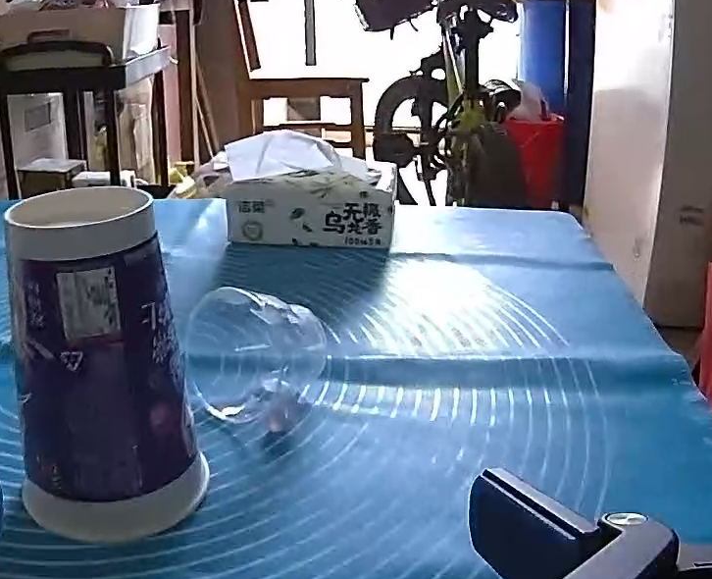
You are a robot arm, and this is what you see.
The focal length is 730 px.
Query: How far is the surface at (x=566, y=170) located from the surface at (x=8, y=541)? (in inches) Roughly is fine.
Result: 81
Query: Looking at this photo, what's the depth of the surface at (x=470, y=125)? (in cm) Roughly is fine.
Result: 117
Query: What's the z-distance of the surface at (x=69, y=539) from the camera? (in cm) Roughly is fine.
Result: 25
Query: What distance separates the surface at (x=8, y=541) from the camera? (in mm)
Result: 249
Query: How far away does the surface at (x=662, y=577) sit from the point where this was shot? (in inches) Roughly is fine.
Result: 3
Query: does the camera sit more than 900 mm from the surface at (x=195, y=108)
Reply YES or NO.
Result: YES.
